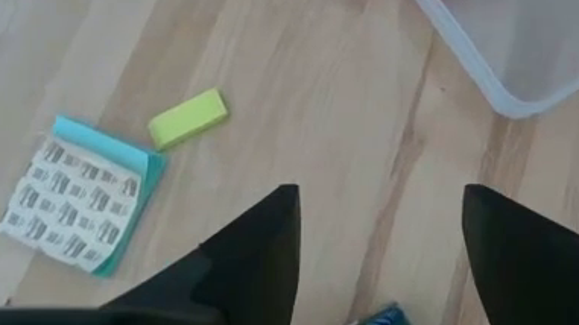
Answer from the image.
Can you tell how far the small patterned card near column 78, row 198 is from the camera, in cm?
Around 30.2 centimeters.
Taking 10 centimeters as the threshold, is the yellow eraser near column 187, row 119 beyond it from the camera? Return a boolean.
true
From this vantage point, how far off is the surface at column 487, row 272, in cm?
9.1 centimeters.
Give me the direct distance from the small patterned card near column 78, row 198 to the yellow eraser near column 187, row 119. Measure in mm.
Roughly 77 millimeters.
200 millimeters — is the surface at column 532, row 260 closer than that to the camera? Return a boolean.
true
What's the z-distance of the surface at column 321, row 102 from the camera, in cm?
The surface at column 321, row 102 sits about 29.7 centimeters away.
